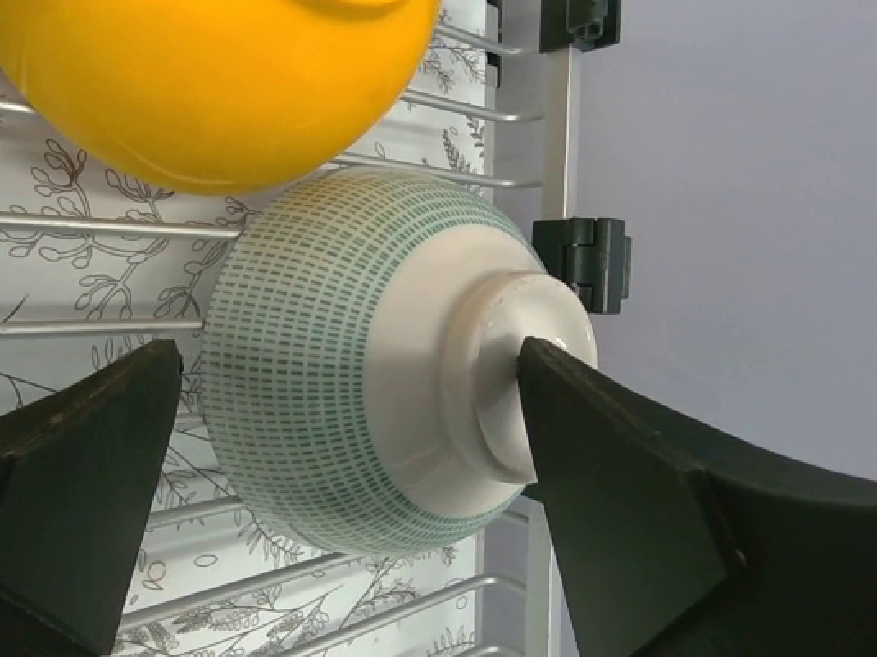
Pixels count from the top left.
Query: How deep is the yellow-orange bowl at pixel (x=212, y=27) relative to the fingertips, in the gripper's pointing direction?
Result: Approximately 2.2 centimetres.
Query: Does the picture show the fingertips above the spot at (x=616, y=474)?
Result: Yes.
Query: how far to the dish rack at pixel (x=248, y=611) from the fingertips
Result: Approximately 12.4 centimetres.
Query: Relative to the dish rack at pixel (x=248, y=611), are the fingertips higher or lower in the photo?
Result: Higher.
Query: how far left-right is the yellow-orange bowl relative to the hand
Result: 2.3 centimetres to the left.
